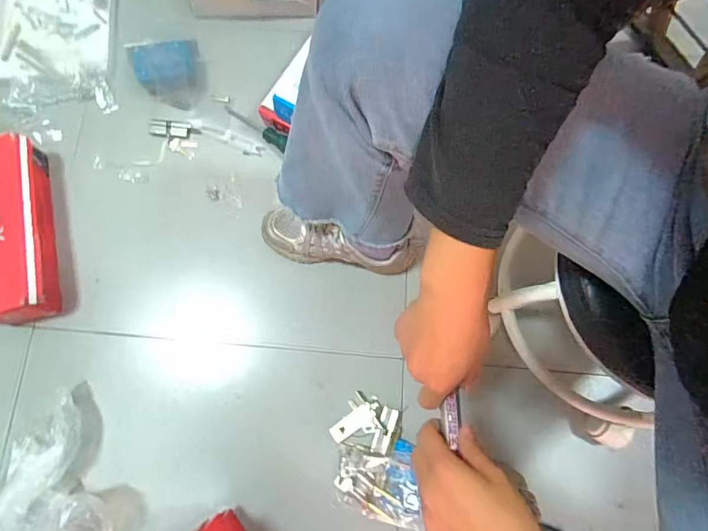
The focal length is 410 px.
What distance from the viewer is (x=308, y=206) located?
53.6cm

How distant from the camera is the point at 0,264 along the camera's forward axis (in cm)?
57.0

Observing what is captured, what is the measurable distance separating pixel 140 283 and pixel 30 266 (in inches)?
6.20

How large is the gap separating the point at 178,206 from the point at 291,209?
0.272 meters

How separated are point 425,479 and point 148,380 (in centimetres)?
51.0

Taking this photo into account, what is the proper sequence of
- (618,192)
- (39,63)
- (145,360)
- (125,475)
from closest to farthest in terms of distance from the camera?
(618,192)
(125,475)
(145,360)
(39,63)

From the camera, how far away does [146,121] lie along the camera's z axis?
0.717 m

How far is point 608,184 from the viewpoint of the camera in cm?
36.8

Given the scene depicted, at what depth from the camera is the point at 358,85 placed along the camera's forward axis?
0.291m

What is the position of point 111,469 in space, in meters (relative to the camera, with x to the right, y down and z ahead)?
(-0.360, 0.302, 0.582)

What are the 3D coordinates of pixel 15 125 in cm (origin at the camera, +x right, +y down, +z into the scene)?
(-61.2, -25.3, 69.3)

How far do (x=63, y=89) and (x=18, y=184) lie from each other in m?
0.217

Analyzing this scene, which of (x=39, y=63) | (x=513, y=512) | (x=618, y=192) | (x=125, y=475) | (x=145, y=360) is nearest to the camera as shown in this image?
(x=513, y=512)

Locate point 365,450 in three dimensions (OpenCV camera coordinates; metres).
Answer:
(0.014, 0.272, 0.615)

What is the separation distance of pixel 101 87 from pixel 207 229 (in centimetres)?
33.0

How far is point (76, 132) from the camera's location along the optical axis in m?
0.696

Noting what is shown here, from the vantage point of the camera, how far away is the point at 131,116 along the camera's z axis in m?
0.717

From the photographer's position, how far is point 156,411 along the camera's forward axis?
63.9 cm

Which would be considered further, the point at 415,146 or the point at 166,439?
the point at 166,439

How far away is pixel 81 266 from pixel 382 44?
0.613 meters

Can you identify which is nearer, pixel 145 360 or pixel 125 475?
pixel 125 475

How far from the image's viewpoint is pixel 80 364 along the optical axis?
2.015 ft

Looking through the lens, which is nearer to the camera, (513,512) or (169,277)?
(513,512)
